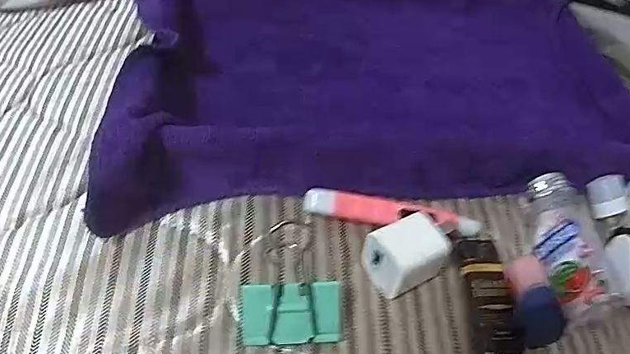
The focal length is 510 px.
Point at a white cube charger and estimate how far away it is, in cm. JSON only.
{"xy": [401, 263], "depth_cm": 21.3}
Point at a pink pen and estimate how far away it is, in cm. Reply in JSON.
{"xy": [359, 209], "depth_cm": 24.6}
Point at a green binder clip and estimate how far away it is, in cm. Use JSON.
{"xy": [289, 307], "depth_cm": 21.2}
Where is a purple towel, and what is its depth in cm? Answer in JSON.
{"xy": [359, 81], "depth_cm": 32.2}
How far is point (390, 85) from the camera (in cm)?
32.1
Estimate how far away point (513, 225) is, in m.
0.257
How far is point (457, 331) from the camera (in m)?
0.218
